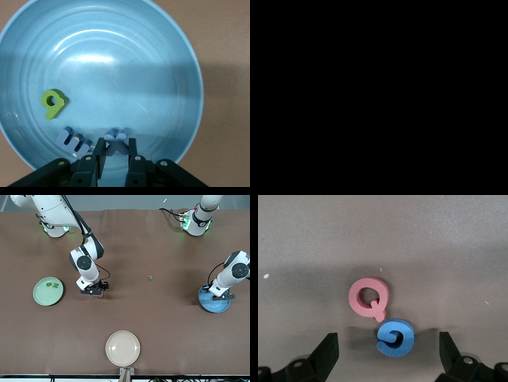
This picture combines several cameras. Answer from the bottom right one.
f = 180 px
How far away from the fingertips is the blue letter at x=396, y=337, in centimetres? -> The blue letter at x=396, y=337 is located 1.4 centimetres from the end effector's fingertips.
